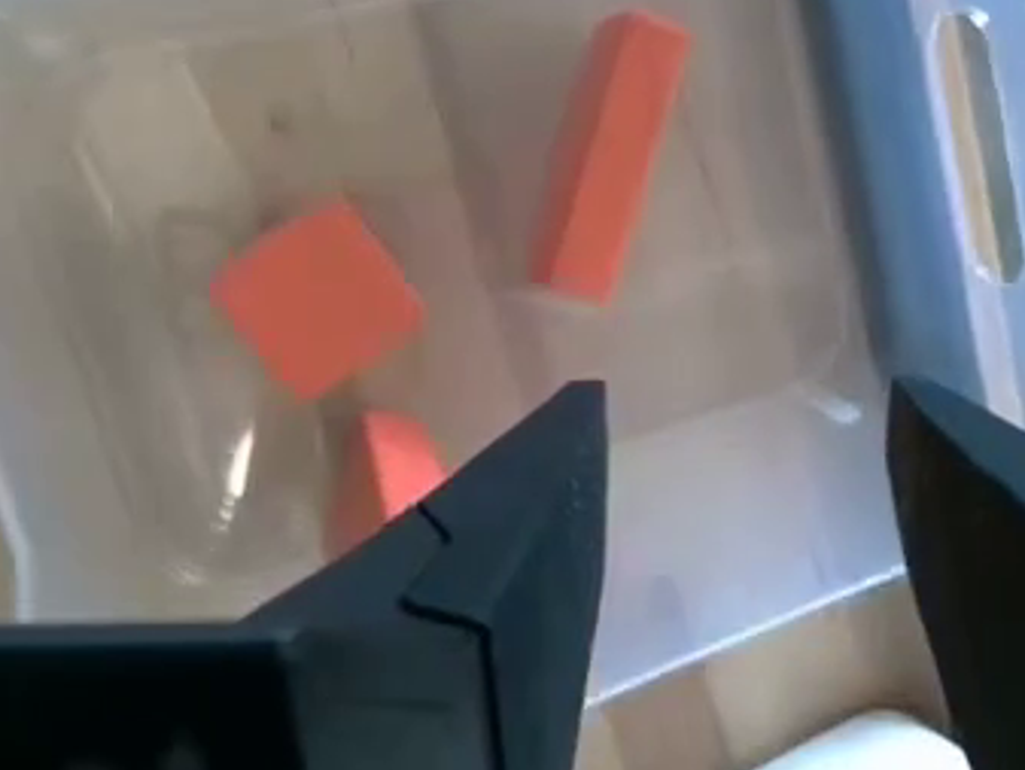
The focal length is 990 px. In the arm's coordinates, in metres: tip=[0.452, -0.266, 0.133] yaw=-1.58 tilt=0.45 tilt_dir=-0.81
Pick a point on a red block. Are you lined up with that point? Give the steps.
Red block: pixel (320, 302)
Where the gripper would land: (525, 298)
Error right in the image ≈ -0.046 m
Error up in the image ≈ 0.005 m
Image right, in the arm's axes = (cos(yaw), sin(yaw)) = (cos(-1.58), sin(-1.58)) = (-0.009, -1.000)
Image up, in the arm's axes = (-sin(yaw), cos(yaw)) = (1.000, -0.009)
Move = error right × image right + error up × image up = -0.046 × (-0.009, -1.000) + 0.005 × (1.000, -0.009) = (0.005, 0.046) m
Target = tip + move = (0.452, -0.266) + (0.005, 0.046) = (0.457, -0.220) m
Length of the move = √(0.005² + 0.046²) = 0.046 m
Lined up (within 0.02 m)? 0.046 ≥ 0.02, so no
